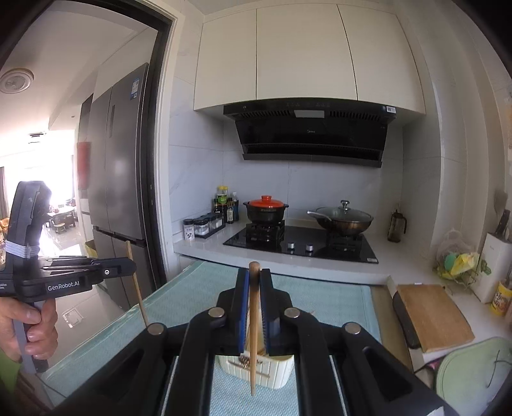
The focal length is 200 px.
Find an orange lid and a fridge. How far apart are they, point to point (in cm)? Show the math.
Orange lid: pixel (265, 203), depth ≈ 103.8 cm
Fridge: pixel (114, 194), depth ≈ 101.4 cm
Offset across the image ≈ 94.5 cm
Depth offset = 103.8 - 101.4 = 2.4 cm
Distance = sqrt(offset across the image^2 + depth offset^2) = sqrt(94.5^2 + 2.4^2) = 94.5 cm
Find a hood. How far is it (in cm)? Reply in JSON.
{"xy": [333, 130], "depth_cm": 93.8}
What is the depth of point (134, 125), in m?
0.830
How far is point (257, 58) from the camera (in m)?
0.773
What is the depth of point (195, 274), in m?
0.790
